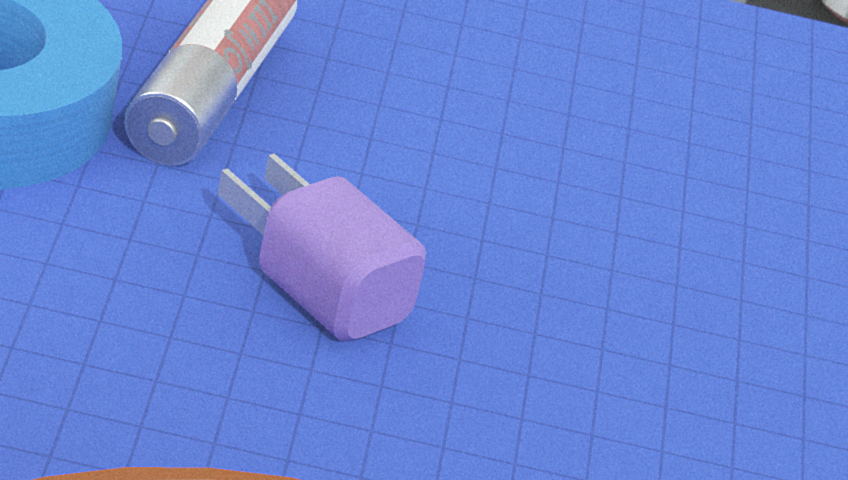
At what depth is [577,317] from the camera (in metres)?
0.604

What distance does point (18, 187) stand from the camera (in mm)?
603

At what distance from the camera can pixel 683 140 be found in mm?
669

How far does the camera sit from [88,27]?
2.044 feet

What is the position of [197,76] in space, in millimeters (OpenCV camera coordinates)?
(-49, -36, 618)

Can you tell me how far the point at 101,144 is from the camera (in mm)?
620

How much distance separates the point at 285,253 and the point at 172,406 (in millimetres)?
45

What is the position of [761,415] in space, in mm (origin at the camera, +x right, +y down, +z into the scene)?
(70, 36, 589)

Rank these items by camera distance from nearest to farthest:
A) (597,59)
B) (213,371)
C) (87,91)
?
(213,371)
(87,91)
(597,59)

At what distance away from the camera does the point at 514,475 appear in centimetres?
55.8

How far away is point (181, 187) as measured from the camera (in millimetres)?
614

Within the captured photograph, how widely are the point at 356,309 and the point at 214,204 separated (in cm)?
5.4

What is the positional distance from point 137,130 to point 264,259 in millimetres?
49

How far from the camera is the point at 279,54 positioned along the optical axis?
0.665 m

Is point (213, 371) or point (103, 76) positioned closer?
point (213, 371)

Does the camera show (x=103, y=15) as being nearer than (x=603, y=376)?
No

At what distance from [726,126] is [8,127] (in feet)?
0.591
